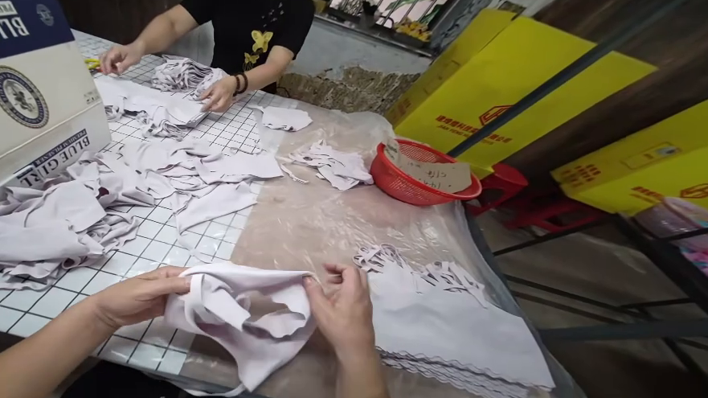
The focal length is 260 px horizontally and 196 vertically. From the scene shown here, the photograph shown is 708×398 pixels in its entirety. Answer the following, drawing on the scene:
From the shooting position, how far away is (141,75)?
2.420 feet

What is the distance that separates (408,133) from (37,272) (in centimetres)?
188.1

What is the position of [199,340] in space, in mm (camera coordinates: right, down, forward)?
(-194, 257, 274)

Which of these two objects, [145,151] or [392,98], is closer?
[145,151]

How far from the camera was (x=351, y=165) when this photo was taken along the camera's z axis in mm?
809

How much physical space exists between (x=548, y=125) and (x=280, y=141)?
6.379ft

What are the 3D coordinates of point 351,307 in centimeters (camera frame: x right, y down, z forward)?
(-0.1, 16.0, 29.0)

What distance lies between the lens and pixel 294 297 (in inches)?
12.17

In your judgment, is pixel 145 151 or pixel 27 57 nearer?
pixel 27 57

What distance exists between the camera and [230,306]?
0.210 meters

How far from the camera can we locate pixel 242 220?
0.478m

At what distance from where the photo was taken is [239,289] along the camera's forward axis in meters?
0.257

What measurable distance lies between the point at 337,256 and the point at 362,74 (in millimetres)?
1860

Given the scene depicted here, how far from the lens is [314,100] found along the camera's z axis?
200.4cm

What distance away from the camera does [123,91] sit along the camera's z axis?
0.562 metres

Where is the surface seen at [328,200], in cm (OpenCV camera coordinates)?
(-5.8, 0.4, 63.4)

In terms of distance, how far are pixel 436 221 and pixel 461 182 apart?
0.179 metres

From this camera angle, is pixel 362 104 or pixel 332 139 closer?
pixel 332 139

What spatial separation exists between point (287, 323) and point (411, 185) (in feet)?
2.057

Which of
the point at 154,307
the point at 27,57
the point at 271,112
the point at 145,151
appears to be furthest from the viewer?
the point at 271,112

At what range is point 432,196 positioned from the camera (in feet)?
2.813

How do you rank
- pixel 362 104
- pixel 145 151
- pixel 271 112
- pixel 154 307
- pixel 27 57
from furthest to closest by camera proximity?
1. pixel 362 104
2. pixel 271 112
3. pixel 145 151
4. pixel 27 57
5. pixel 154 307

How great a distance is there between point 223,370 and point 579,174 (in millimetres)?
2648
